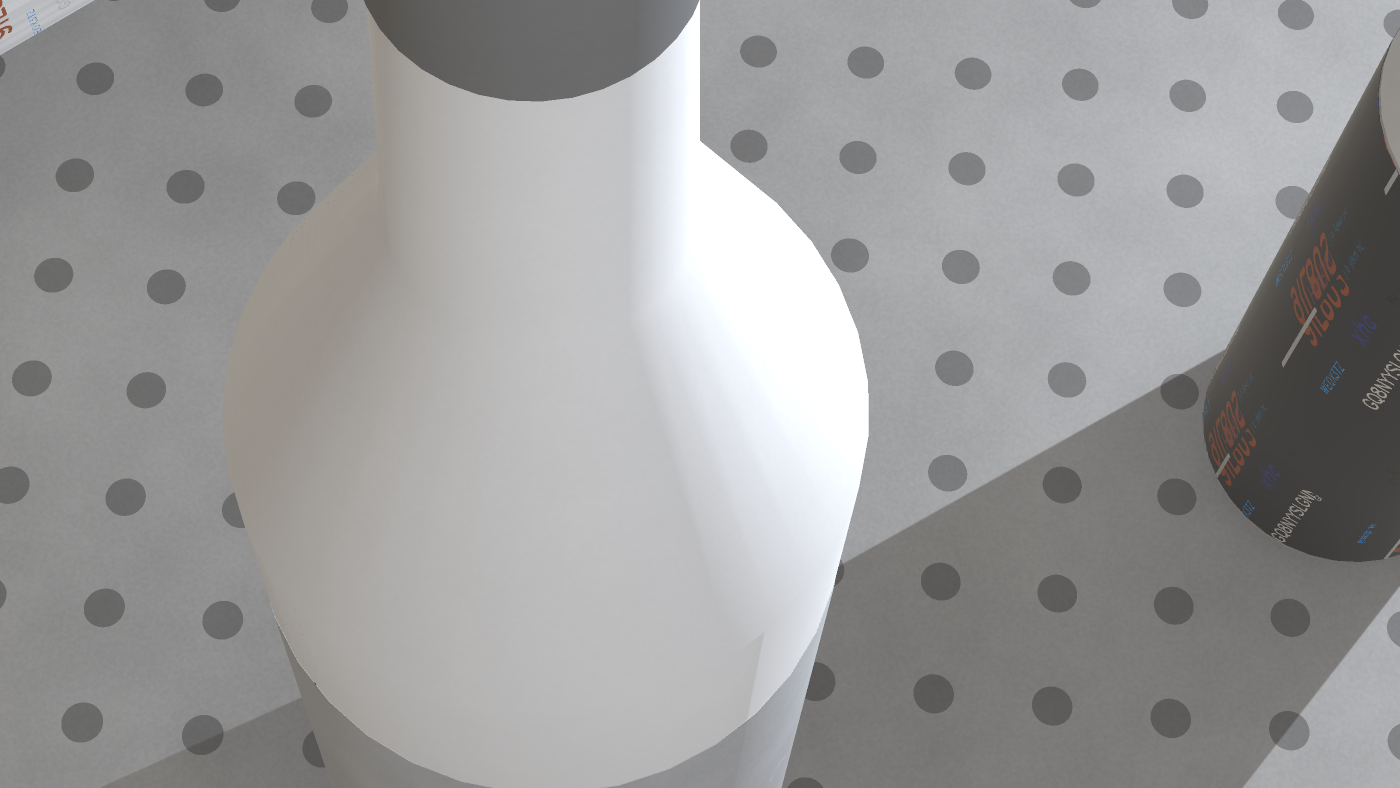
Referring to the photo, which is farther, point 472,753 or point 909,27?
point 909,27

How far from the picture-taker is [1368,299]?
424 millimetres

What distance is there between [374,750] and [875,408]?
7.80 inches

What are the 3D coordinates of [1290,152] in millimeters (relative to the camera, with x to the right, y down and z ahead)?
(120, -49, 546)

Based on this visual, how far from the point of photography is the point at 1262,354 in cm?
47.2

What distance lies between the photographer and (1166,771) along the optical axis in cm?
49.4

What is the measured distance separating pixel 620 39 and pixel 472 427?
6.7 cm

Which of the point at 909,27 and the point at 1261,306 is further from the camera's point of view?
the point at 909,27

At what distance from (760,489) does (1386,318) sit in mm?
167

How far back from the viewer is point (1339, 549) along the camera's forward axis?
19.70 inches

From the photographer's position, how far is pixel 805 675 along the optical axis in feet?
1.19

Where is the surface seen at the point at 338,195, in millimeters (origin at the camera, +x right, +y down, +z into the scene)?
(-39, -22, 293)

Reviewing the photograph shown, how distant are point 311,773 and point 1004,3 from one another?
212 mm

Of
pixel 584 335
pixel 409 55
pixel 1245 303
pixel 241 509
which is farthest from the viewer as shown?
pixel 1245 303

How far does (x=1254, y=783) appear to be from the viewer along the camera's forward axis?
493 mm

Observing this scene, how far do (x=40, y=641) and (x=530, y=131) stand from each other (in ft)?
0.97

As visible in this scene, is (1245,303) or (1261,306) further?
(1245,303)

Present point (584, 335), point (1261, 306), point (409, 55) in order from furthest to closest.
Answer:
point (1261, 306) > point (584, 335) > point (409, 55)

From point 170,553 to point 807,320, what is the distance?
0.771 feet

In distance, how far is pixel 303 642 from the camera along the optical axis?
0.32 metres

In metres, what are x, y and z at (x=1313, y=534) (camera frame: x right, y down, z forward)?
(0.114, 0.026, 0.498)

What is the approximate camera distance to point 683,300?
0.27 meters

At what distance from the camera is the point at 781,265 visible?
294 mm
